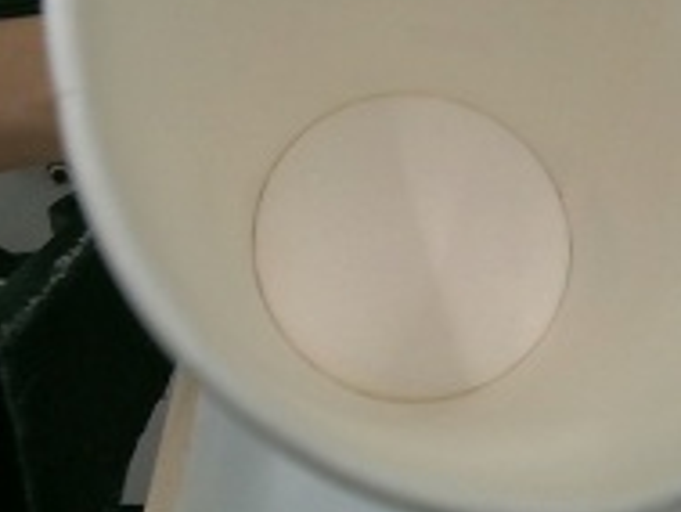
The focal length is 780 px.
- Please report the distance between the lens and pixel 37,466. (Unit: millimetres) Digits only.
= 73
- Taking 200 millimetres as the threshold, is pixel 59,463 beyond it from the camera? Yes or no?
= no
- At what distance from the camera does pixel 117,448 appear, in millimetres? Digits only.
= 88
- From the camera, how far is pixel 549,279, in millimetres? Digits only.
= 119
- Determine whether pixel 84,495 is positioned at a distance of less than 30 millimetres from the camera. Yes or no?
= no
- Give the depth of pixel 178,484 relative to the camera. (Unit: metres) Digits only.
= 0.279
